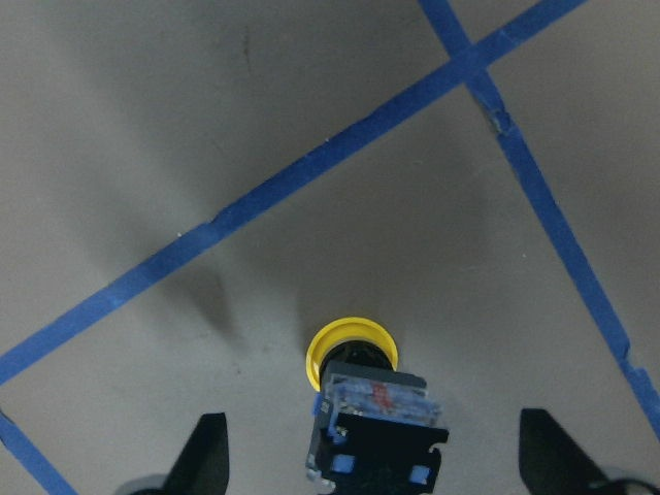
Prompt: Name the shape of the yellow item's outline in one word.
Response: Circle

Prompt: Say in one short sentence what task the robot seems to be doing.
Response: The gripper seems to be positioned over a dark block-like object, perhaps to pick it up or place it by the yellow ring.

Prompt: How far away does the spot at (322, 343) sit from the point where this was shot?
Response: 7.9 in.

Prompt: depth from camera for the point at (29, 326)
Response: 7.5 in.

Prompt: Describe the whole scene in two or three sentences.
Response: A gray surface is crossed by strips of blue tape, two of which cross near the top right. Near the bottom, a dark block-like object with blue patches and a reddish mark on top sits in front of a yellow ring with a black center. Dark gripper fingers show at the bottom on either side of the block.

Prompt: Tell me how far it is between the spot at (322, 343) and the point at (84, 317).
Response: 3.8 in.

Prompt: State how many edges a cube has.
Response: Twelve edges

